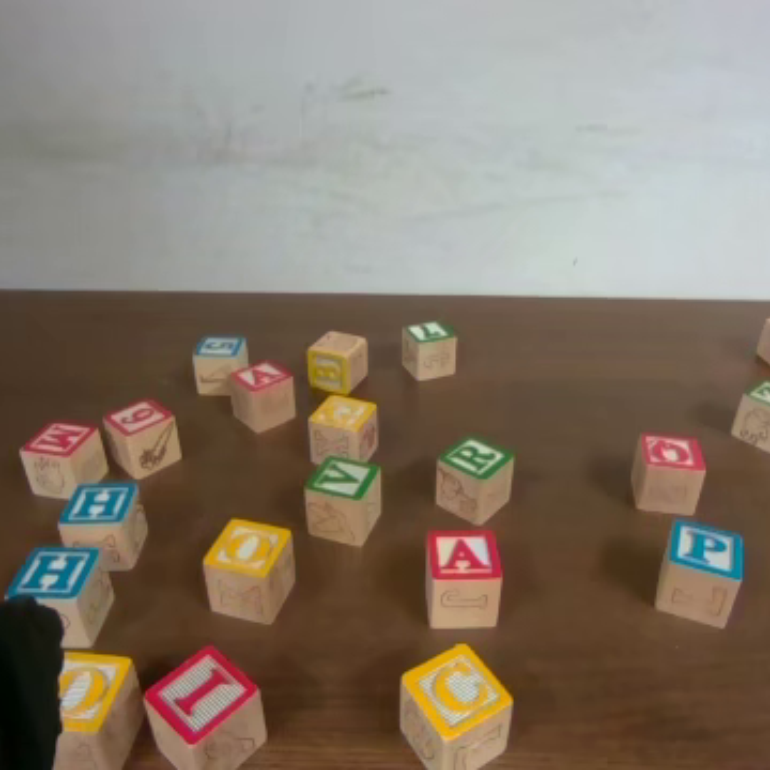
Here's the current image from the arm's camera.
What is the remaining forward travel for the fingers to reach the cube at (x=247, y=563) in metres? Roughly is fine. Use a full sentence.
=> In the gripper's forward direction, the gap from the tips to the cube at (x=247, y=563) measures 0.16 metres.
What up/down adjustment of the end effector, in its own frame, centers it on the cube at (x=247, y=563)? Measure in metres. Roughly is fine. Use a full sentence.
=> The up/down move of the end effector in its own frame that lines it up with the cube at (x=247, y=563) is 0.13 metres down.
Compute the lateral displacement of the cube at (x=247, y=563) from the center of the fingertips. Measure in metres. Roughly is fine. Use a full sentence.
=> I need to move sideways to line up with the cube at (x=247, y=563), and the move is 0.07 metres left.
